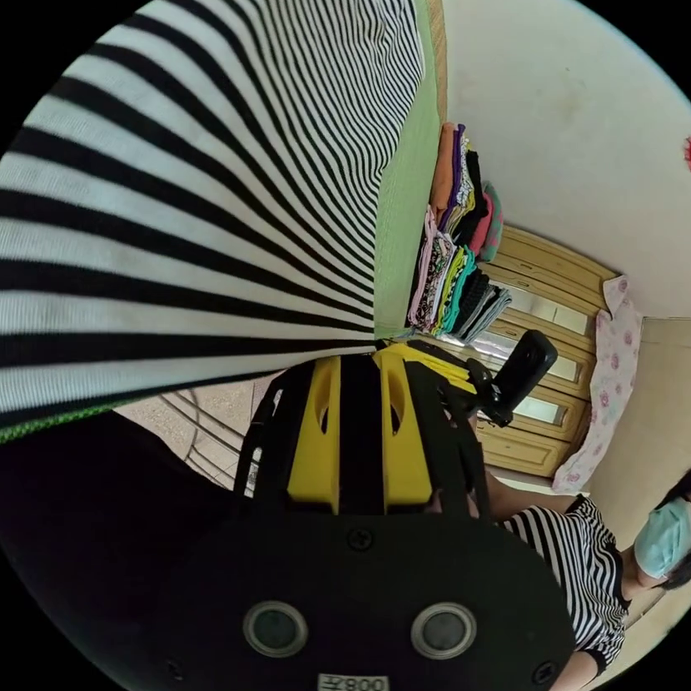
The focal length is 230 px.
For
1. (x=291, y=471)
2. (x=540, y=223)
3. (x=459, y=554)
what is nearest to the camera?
(x=459, y=554)

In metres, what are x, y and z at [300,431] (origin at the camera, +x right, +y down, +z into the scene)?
(-0.016, 0.030, 0.079)

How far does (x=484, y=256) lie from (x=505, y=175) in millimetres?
633

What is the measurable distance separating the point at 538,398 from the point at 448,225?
1.776 m

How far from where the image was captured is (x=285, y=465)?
6.8 centimetres

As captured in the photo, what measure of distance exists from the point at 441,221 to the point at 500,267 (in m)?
1.111

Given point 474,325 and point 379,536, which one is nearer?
point 379,536

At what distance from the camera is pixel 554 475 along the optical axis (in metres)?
1.533

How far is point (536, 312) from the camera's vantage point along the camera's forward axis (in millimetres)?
1636

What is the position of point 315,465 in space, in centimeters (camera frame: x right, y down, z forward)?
(-1.0, 3.8, 6.8)

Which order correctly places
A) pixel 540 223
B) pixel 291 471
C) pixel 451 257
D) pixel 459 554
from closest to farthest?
pixel 459 554 < pixel 291 471 < pixel 451 257 < pixel 540 223

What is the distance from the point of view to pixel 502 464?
5.779 ft

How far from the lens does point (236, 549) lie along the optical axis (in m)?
0.041

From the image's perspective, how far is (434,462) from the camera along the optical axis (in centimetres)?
6.6

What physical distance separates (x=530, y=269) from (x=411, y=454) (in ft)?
7.589

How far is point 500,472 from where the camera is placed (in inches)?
69.71

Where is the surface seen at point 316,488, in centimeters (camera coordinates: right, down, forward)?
(-0.9, 4.2, 6.2)

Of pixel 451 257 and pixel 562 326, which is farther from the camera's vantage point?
pixel 562 326

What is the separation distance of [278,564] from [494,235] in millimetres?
1850

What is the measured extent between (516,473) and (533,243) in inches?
86.61

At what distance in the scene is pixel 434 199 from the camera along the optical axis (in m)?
0.892

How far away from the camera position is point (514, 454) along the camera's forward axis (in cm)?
172.4

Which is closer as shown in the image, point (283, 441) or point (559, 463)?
point (283, 441)
